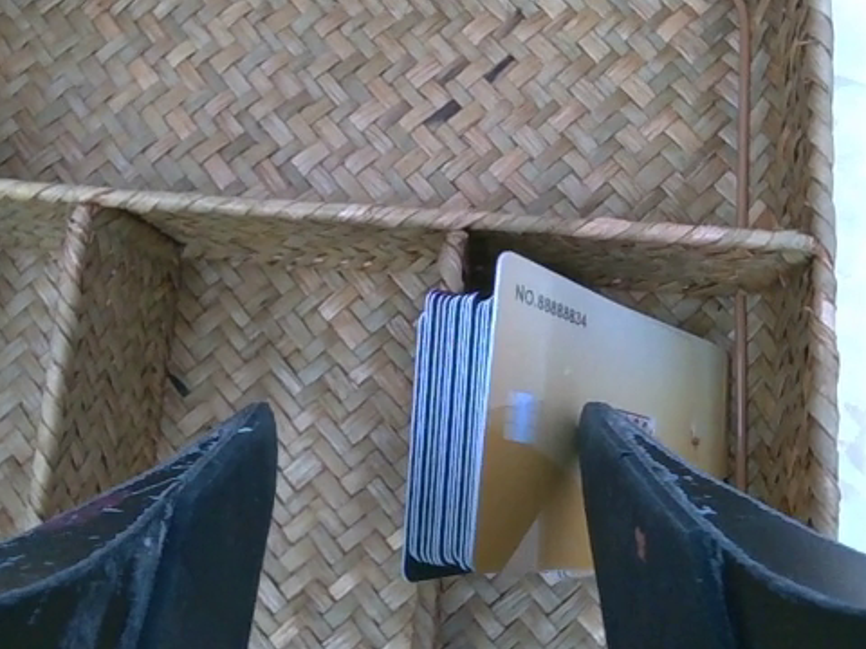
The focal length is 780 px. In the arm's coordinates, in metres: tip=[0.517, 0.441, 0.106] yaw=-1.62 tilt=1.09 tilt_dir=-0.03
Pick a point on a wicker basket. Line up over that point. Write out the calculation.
Wicker basket: at (168, 112)
Where the gripper would land: (429, 422)
Error right in the image ≈ -0.084 m
Error up in the image ≈ 0.101 m
Image right, in the arm's axes = (cos(yaw), sin(yaw)) = (cos(-1.62), sin(-1.62)) = (-0.049, -0.999)
Image up, in the arm's axes = (-sin(yaw), cos(yaw)) = (0.999, -0.049)
Move = error right × image right + error up × image up = -0.084 × (-0.049, -0.999) + 0.101 × (0.999, -0.049) = (0.105, 0.079) m
New position = tip + move = (0.517, 0.441) + (0.105, 0.079) = (0.622, 0.520) m
Distance to move = √(0.105² + 0.079²) = 0.131 m
Already lined up (within 0.02 m)? 0.131 ≥ 0.02, so no
